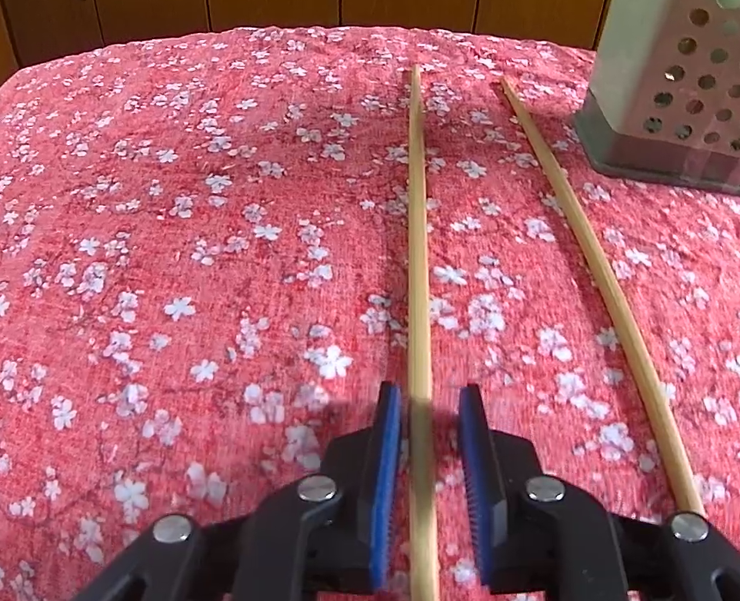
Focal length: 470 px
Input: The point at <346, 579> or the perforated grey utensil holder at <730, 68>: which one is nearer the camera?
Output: point at <346, 579>
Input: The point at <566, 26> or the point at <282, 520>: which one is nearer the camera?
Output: point at <282, 520>
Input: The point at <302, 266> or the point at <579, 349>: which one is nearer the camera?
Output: point at <579, 349>
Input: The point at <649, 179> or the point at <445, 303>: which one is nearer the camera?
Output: point at <445, 303>
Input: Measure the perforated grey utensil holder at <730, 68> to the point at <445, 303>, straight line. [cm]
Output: 16.0
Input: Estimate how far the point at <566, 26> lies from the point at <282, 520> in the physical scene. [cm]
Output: 143.6
